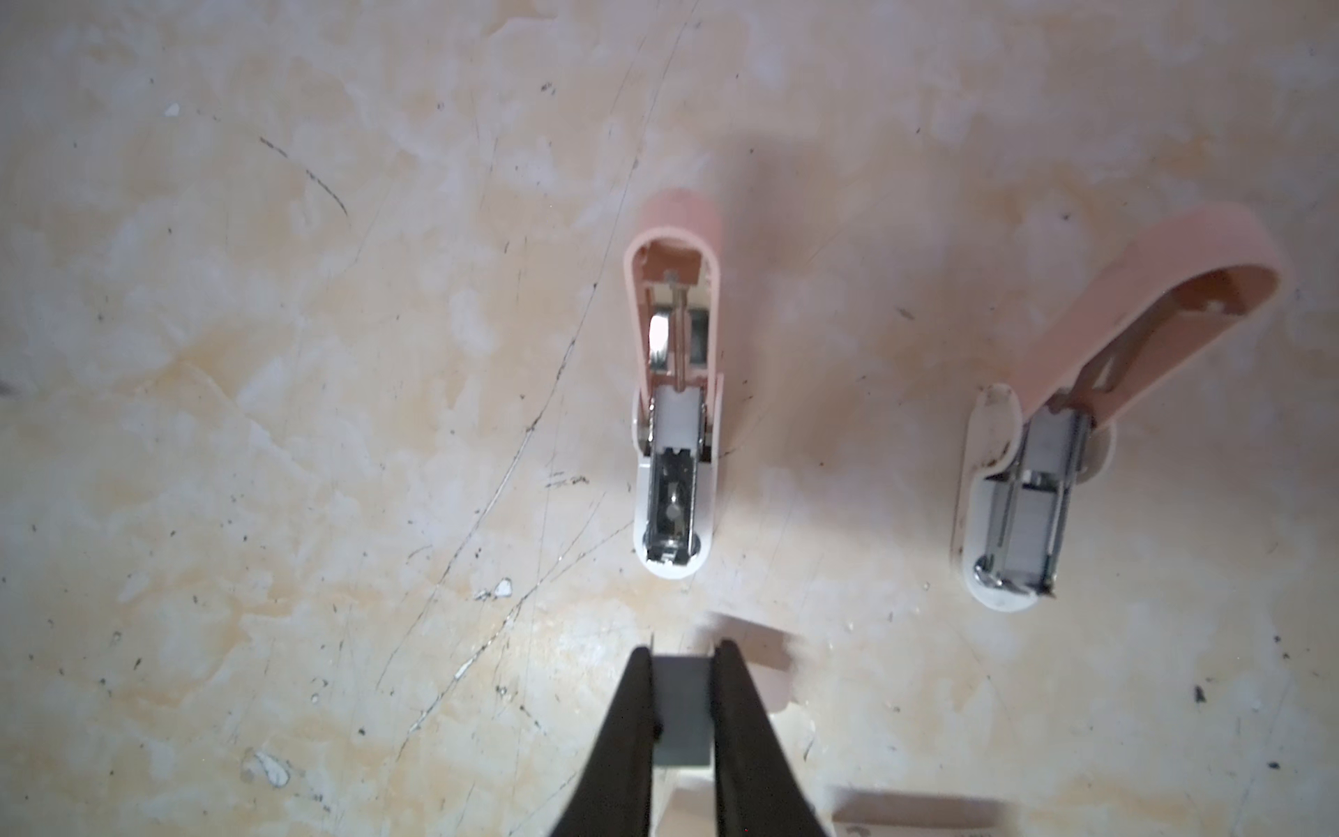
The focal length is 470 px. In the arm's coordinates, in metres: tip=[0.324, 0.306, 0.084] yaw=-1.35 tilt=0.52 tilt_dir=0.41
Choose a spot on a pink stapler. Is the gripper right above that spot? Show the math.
Pink stapler: at (671, 263)
Spot straight below the gripper: (673, 677)
Offset right in the image: about -0.001 m
Offset up in the image: about 0.082 m
Image right, in the arm's axes = (cos(yaw), sin(yaw)) = (cos(-1.35), sin(-1.35)) = (0.219, -0.976)
Image up, in the arm's axes = (-sin(yaw), cos(yaw)) = (0.976, 0.219)
Move = offset right * image right + offset up * image up = -0.001 * (0.219, -0.976) + 0.082 * (0.976, 0.219) = (0.080, 0.019) m
Goal = tip + move = (0.324, 0.306) + (0.080, 0.019) = (0.404, 0.325) m
Distance to move = sqrt(0.080^2 + 0.019^2) = 0.082 m
Lined up (within 0.02 m)? 0.082 >= 0.02, so no
